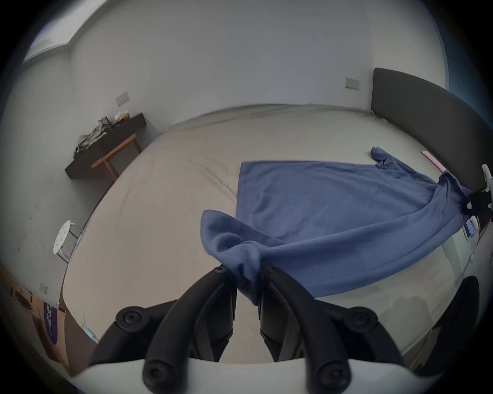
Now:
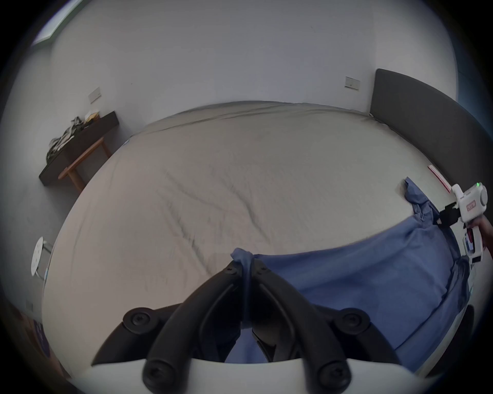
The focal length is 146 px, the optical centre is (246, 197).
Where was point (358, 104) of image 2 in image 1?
[359, 102]
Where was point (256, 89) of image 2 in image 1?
[267, 93]
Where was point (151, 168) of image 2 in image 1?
[189, 152]
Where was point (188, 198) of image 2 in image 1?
[223, 166]
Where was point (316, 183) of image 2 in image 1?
[308, 156]
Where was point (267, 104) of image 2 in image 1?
[277, 106]
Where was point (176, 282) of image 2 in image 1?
[217, 207]
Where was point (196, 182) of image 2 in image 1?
[227, 158]
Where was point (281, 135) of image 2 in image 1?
[286, 129]
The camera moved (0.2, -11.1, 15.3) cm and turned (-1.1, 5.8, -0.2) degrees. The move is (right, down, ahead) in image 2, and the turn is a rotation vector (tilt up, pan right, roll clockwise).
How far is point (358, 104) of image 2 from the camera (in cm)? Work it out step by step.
Same point in image 1: (359, 102)
Lens distortion: too large to triangulate
Depth: about 88.0 cm
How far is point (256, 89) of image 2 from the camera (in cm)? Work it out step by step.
Same point in image 1: (267, 93)
Lens distortion: too large to triangulate
Depth: about 84.4 cm
